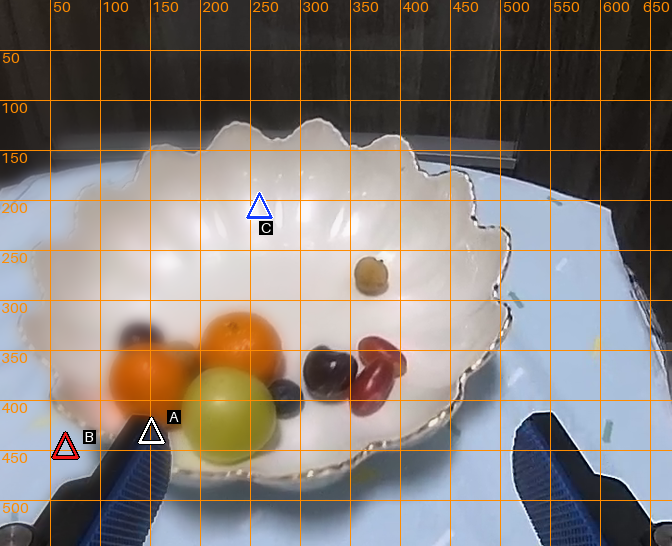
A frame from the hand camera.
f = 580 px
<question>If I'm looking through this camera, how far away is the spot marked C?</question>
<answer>42 centimetres.</answer>
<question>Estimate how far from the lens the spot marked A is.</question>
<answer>11 centimetres.</answer>
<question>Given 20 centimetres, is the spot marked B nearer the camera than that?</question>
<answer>No.</answer>
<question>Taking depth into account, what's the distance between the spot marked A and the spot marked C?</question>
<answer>33 centimetres.</answer>
